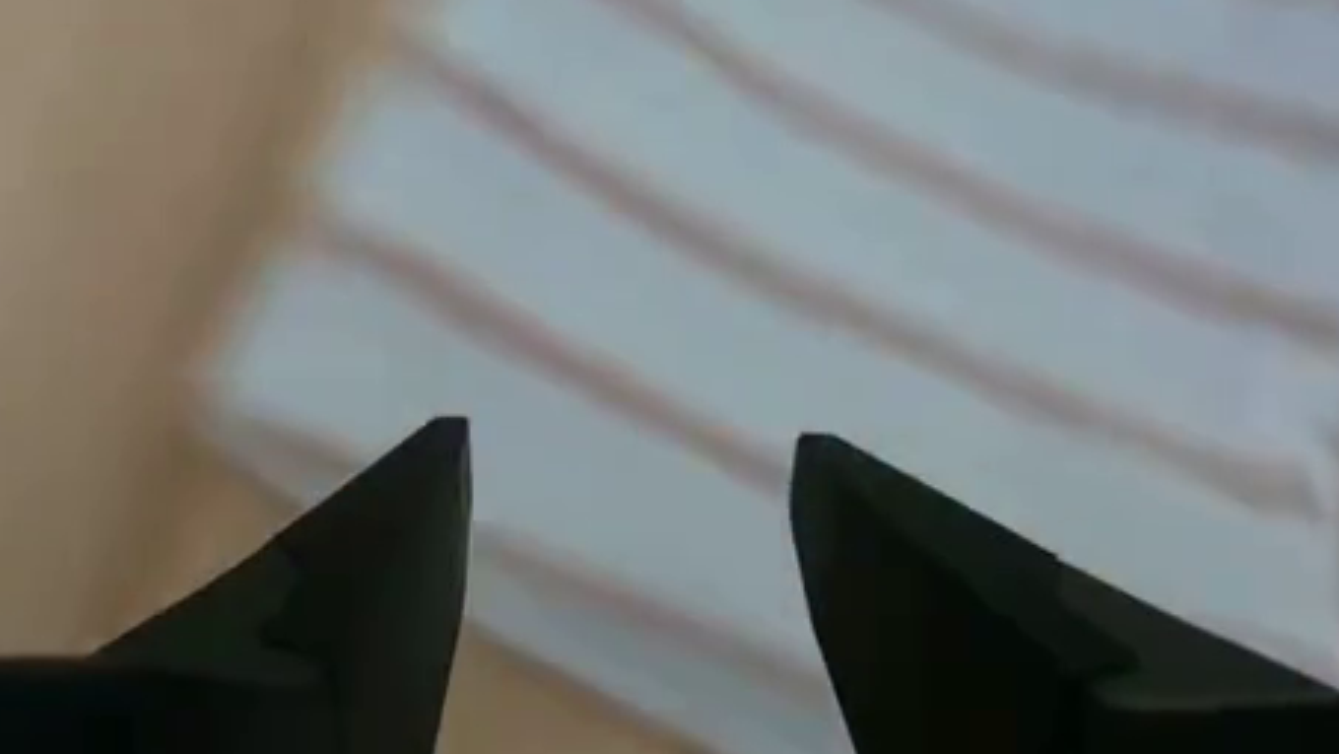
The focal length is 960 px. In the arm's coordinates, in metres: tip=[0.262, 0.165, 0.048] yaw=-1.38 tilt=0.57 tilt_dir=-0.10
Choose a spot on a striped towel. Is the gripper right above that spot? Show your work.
Striped towel: pixel (914, 131)
Where the gripper would land: (555, 467)
Gap right in the picture: about 0.073 m
Gap up in the picture: about 0.065 m
Picture right, in the arm's axes = (cos(yaw), sin(yaw)) = (cos(-1.38), sin(-1.38)) = (0.190, -0.982)
Picture up, in the arm's axes = (-sin(yaw), cos(yaw)) = (0.982, 0.190)
Move = gap right * picture right + gap up * picture up = 0.073 * (0.190, -0.982) + 0.065 * (0.982, 0.190) = (0.078, -0.059) m
New position = tip + move = (0.262, 0.165) + (0.078, -0.059) = (0.340, 0.106) m
Distance to move = sqrt(0.078^2 + (-0.059)^2) = 0.098 m
Lined up (within 0.02 m)? 0.098 >= 0.02, so no
